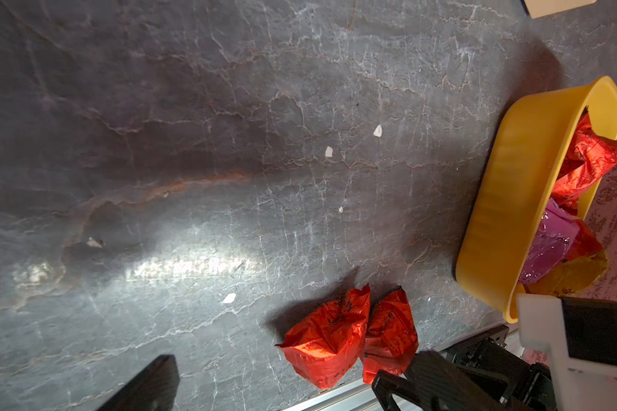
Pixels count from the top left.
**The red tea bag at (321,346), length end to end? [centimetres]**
6.9 cm

